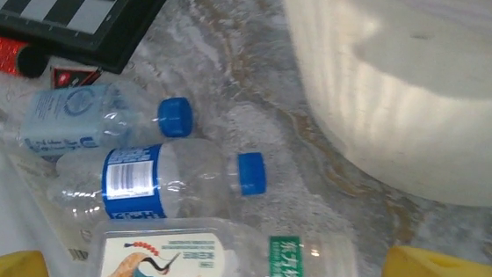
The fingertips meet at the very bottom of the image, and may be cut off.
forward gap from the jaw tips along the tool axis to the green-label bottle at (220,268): 3 inches
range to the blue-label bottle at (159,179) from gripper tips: 6 inches
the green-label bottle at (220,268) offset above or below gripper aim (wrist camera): down 3 inches
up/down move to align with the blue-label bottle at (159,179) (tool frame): down 2 inches
